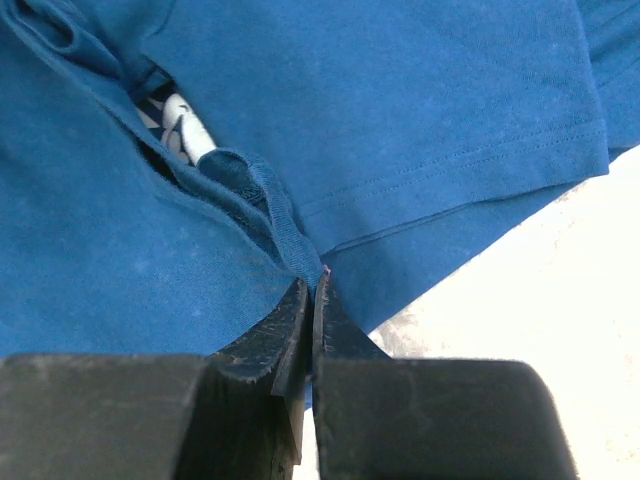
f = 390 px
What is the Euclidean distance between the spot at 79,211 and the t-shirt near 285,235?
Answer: 0.111 m
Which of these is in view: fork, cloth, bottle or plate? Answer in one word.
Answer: Cloth
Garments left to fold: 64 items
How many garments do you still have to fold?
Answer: There are 64 items left to fold.
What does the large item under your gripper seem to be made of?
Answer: Soft woven or knitted fabric
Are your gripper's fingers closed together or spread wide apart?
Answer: They are closed together at the tips.
